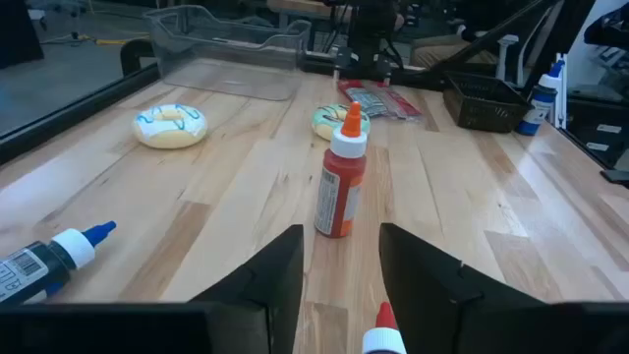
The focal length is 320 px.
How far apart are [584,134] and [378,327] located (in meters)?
0.764

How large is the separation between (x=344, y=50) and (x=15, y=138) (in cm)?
57.1

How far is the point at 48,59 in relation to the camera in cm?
312.9

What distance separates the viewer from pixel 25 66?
2916 millimetres

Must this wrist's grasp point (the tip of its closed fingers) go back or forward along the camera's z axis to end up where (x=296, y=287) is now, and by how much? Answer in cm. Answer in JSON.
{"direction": "back", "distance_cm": 2.4}

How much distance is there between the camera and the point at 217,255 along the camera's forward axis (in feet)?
0.845

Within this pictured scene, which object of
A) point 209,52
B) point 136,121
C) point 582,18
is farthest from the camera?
point 582,18

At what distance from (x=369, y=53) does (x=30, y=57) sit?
3.816 metres

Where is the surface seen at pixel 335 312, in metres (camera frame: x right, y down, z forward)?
(0.014, 0.094, 0.227)

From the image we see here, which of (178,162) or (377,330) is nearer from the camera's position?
(377,330)

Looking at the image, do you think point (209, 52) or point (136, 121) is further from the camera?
point (209, 52)

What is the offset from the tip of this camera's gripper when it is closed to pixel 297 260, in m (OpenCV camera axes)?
(-0.015, 0.002, -0.025)

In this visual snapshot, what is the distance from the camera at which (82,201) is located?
290 mm

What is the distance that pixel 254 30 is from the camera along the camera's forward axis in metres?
0.590

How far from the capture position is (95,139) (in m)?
0.380

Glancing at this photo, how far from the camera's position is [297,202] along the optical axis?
32.5 centimetres

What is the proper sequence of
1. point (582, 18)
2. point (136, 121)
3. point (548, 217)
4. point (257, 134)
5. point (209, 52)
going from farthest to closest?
point (582, 18) > point (209, 52) > point (257, 134) > point (136, 121) > point (548, 217)

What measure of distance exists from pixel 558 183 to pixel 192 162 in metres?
0.464

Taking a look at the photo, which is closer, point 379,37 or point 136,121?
point 136,121

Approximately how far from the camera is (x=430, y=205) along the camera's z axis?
0.345m

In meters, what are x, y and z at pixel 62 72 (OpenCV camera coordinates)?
(-2.340, -0.995, 2.898)

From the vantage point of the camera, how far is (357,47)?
0.665 metres

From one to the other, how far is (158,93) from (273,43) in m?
0.205

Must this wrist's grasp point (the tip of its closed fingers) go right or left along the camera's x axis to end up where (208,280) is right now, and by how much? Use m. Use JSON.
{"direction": "left", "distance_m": 0.090}

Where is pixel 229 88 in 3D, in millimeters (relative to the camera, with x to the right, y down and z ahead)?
(-147, -156, 537)

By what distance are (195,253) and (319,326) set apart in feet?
0.380

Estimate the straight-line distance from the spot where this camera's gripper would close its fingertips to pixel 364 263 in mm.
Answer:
168
